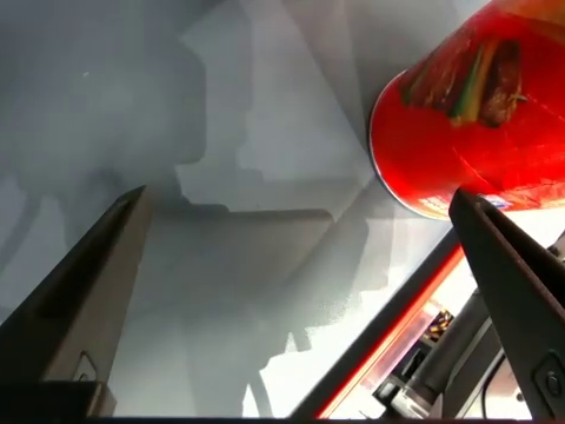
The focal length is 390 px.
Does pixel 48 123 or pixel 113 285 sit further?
pixel 48 123

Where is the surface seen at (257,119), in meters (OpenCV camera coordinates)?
(-0.010, -0.038, 0.161)

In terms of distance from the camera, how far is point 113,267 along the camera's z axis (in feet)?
0.313

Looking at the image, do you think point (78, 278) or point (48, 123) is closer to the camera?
point (78, 278)

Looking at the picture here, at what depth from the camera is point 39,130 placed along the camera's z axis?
0.146 m

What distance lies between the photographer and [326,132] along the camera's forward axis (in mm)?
166

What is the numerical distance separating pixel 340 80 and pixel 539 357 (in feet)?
0.414

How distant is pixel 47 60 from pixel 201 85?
60 millimetres

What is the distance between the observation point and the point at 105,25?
0.154 m

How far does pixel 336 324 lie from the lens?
6.27 inches

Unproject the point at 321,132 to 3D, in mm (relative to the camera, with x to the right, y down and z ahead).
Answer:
(17, -34, 165)

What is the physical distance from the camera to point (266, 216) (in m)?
0.158

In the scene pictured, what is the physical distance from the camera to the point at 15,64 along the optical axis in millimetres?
147

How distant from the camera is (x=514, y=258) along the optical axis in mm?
94

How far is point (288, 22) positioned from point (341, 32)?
0.93 inches

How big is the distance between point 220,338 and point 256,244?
0.039 metres

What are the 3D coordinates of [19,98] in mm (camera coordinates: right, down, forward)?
(-101, -44, 146)

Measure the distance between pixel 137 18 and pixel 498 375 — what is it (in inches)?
14.40

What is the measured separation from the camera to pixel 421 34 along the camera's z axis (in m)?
0.177

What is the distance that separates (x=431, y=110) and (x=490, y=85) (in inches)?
1.04

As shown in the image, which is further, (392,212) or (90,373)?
(392,212)
